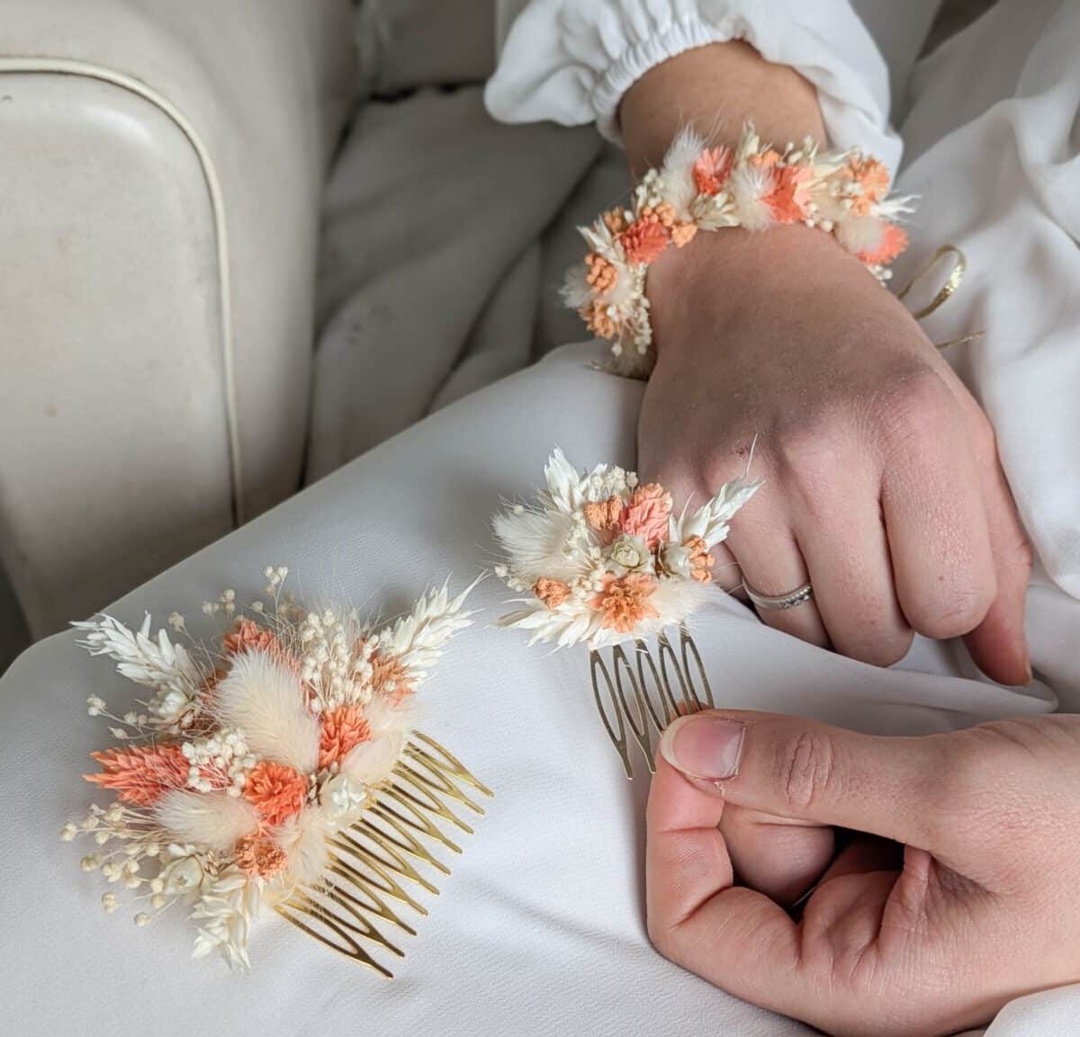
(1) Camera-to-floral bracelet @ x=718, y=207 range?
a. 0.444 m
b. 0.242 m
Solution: a.
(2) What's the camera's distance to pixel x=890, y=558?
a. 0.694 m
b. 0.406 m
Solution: b.
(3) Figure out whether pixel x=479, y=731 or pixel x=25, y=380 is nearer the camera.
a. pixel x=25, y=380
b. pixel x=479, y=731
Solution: b.
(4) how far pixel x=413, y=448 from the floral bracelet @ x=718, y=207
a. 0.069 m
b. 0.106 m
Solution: b.
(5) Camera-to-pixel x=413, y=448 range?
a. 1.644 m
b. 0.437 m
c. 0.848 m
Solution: b.
